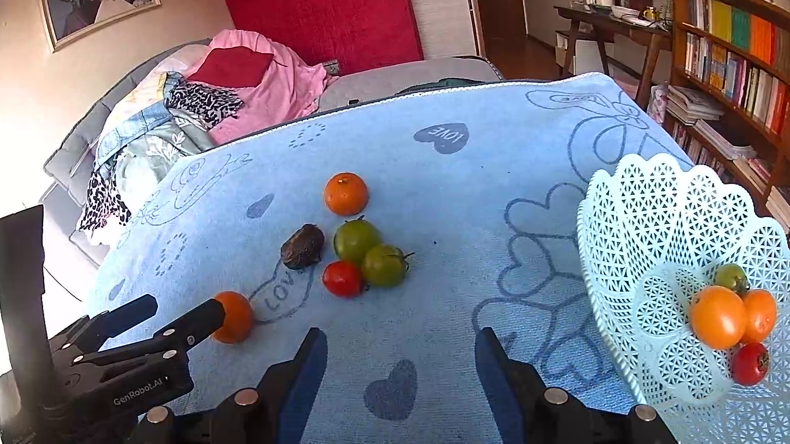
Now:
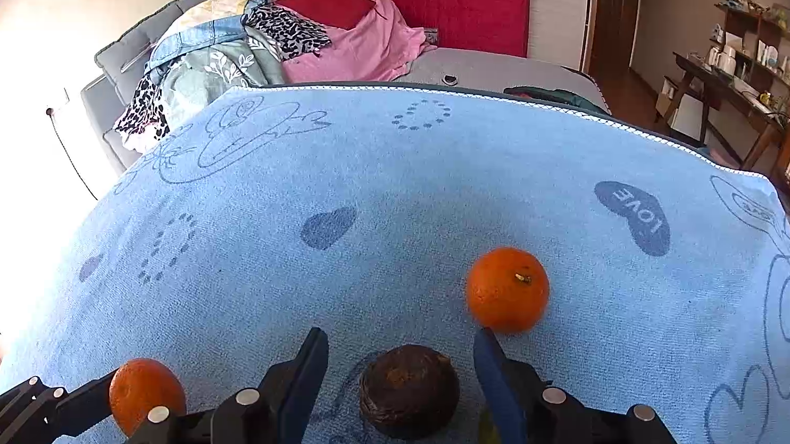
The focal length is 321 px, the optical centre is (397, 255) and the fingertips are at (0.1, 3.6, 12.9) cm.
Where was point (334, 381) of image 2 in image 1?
[273, 265]
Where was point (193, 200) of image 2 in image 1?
[179, 226]
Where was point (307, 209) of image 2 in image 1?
[247, 203]
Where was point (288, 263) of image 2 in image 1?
[242, 229]
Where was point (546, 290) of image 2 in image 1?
[361, 185]
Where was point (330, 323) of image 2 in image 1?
[269, 243]
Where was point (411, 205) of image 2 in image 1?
[301, 181]
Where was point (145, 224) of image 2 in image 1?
[150, 250]
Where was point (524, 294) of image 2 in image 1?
[345, 189]
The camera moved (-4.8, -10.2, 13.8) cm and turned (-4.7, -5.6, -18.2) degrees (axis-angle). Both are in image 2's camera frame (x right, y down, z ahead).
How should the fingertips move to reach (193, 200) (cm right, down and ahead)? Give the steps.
Same point in image 1: (179, 226)
Lens distortion: too large to triangulate
Estimated depth ~ 23.0 cm
Right of the camera ~ -17.5 cm
Down from the camera ~ -4.7 cm
From the fingertips = (right, down, depth) - fingertips = (-17.5, -4.7, 23.0) - (0.1, 3.6, 12.9) = (-17.6, -8.3, 10.1) cm
Would closing now pinch that exact spot? no
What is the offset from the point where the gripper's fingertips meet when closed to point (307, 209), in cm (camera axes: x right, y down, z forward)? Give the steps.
Same point in image 1: (247, 203)
Lens distortion: too large to triangulate
Estimated depth ~ 20.7 cm
Right of the camera ~ -6.1 cm
Down from the camera ~ -3.1 cm
From the fingertips = (right, down, depth) - fingertips = (-6.1, -3.1, 20.7) - (0.1, 3.6, 12.9) = (-6.2, -6.7, 7.8) cm
Would closing now pinch that exact spot? no
